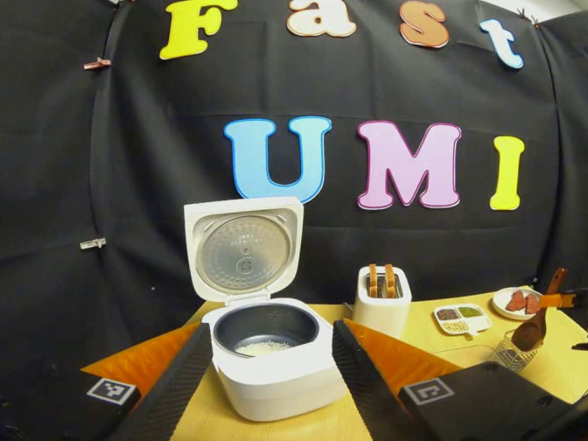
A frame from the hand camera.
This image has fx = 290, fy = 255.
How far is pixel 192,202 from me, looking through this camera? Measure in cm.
86.5cm, roughly.
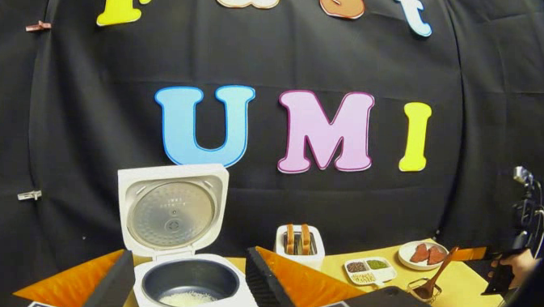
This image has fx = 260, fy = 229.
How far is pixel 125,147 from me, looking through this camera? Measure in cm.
77.5cm, roughly.
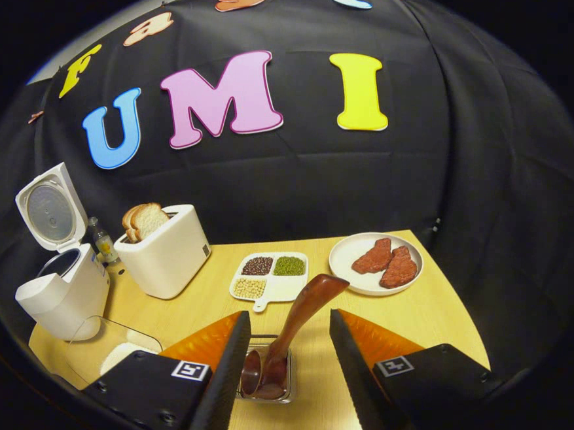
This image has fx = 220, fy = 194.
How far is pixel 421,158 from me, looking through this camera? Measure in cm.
56.1cm, roughly.
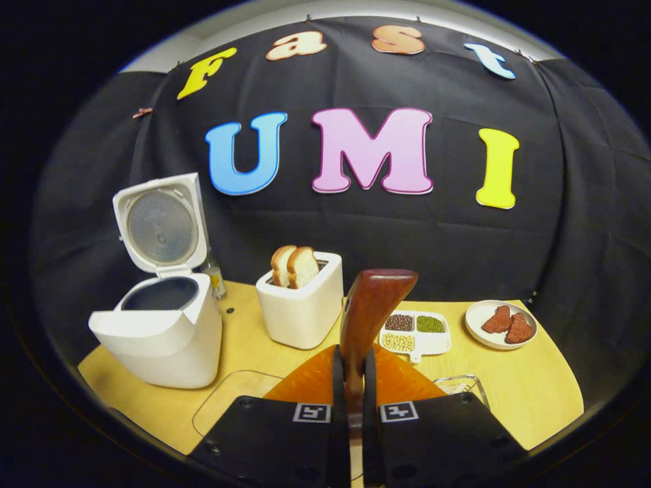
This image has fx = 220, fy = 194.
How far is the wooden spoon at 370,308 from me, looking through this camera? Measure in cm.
9.2cm, roughly.
